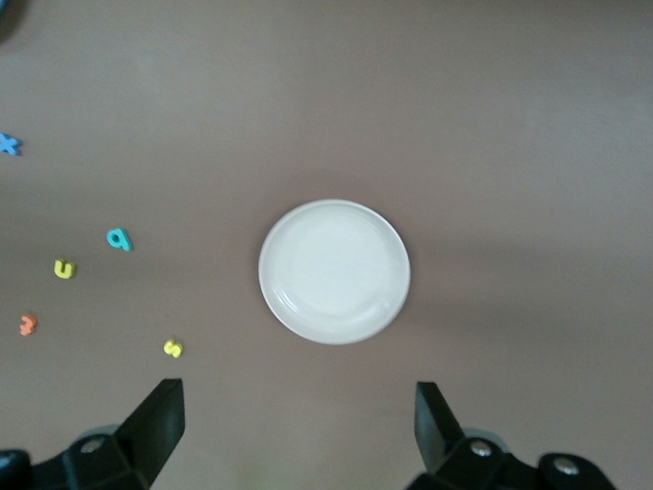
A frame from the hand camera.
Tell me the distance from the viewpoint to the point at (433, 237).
The camera is 52.9 cm from the point at (433, 237).
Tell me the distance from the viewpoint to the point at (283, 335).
The camera is 57.4 cm from the point at (283, 335).
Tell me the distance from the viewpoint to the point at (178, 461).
The camera is 64.1 cm from the point at (178, 461).
